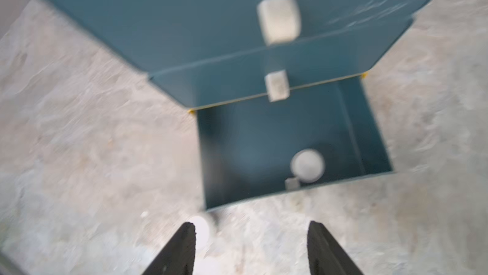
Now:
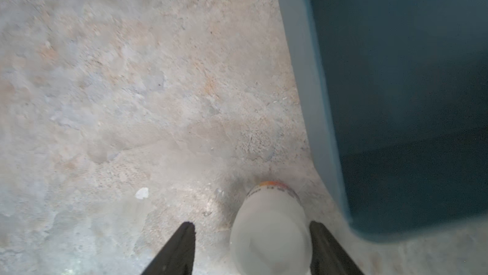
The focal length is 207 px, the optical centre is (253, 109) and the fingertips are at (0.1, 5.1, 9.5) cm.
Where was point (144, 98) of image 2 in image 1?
[151, 168]
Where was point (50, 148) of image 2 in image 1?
[102, 190]
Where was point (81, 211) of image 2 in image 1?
[112, 223]
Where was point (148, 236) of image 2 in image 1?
[144, 236]
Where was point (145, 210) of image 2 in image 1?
[144, 223]
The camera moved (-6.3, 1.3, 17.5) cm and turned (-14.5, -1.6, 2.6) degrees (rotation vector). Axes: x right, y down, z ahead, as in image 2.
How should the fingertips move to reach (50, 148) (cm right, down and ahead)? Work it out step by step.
In image 1: (102, 190)
Lens distortion: small
With the camera's turn undone = (102, 190) rotated by (14.5, 1.6, -2.6) degrees = (122, 139)
Parallax in x = 122 − 50 = 72 px
Pixels from centre = 122 − 253 = -131 px
Depth = (focal length × move right − pixels from centre × move ahead) ÷ parallax = (207 × (-6.3) − (-131) × 17.5) ÷ 72 = (-1304.1 − (-2292.5)) ÷ 72 = 988.4 ÷ 72 = 13.7 cm
Right of the camera ≈ -13.4 cm
Down from the camera ≈ 2.4 cm
From the fingertips = (right, down, depth) − fingertips = (-13.4, 2.4, 13.7) − (0.1, 5.1, 9.5) = (-13.5, -2.7, 4.2) cm
Is that point where the fingertips would close? no
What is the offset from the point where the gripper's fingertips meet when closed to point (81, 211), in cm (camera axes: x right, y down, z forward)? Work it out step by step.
In image 1: (112, 223)
Lens distortion: small
With the camera's turn undone = (112, 223) rotated by (14.5, 1.6, -2.6) degrees = (137, 166)
Parallax in x = 137 − 81 = 56 px
Pixels from centre = 137 − 253 = -116 px
Depth = (focal length × move right − pixels from centre × move ahead) ÷ parallax = (207 × (-6.3) − (-116) × 17.5) ÷ 56 = (-1304.1 − (-2030)) ÷ 56 = 725.9 ÷ 56 = 13.0 cm
Right of the camera ≈ -10.8 cm
Down from the camera ≈ 6.0 cm
From the fingertips = (right, down, depth) − fingertips = (-10.8, 6.0, 13.0) − (0.1, 5.1, 9.5) = (-10.9, 0.9, 3.5) cm
Is that point where the fingertips would close? no
